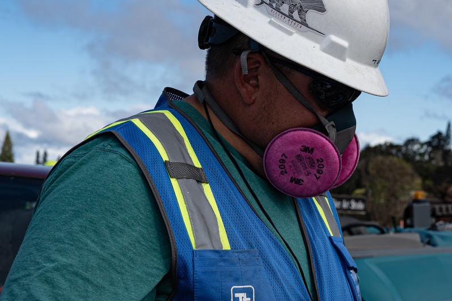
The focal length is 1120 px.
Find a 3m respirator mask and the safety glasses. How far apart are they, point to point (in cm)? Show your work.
3m respirator mask: pixel (296, 145), depth ≈ 152.1 cm
Safety glasses: pixel (318, 83), depth ≈ 158.2 cm
Gap across the image ≈ 9.7 cm
Depth gap = 158.2 - 152.1 = 6.1 cm
Total distance = √(gap across the image² + depth gap²) = √(9.7² + 6.1²) = 11.5 cm
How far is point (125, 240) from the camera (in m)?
1.304
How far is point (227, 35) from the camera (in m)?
1.603
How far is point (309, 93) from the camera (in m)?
1.584
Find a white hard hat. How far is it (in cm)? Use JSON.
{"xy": [311, 8], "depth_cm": 159.3}
